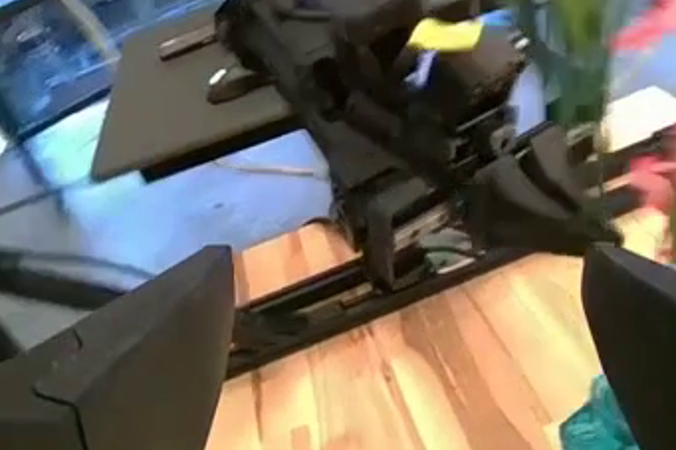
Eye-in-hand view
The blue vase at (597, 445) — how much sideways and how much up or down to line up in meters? 0.131 right, then 0.236 down
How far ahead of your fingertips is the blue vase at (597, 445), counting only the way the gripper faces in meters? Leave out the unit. 0.203
